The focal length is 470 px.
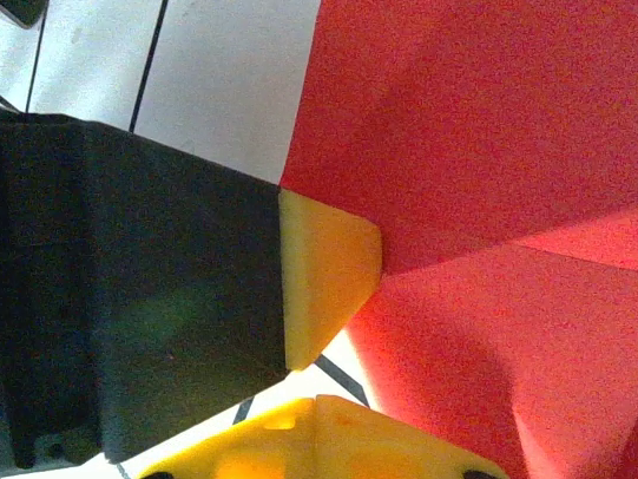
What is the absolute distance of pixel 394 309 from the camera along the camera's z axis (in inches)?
4.48

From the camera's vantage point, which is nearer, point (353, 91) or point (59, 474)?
point (353, 91)

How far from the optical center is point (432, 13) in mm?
109

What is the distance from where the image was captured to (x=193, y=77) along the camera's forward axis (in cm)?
16.0

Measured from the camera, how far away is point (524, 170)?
0.097 meters

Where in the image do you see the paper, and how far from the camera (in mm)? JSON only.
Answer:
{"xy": [493, 104], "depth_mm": 100}

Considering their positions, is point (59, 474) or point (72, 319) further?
point (59, 474)

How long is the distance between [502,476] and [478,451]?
1.73 inches

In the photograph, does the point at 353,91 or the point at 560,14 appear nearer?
the point at 560,14

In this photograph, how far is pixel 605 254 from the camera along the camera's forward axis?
0.289ft

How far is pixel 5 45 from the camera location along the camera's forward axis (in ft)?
0.851

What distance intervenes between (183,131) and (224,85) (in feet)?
0.080

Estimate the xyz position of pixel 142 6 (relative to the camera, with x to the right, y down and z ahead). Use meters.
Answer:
(-0.068, -0.090, 0.179)

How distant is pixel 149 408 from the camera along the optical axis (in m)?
0.079

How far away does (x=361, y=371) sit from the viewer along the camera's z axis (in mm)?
119

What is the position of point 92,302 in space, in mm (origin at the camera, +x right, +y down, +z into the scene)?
(-38, 11, 76)

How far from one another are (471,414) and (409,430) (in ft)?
0.116
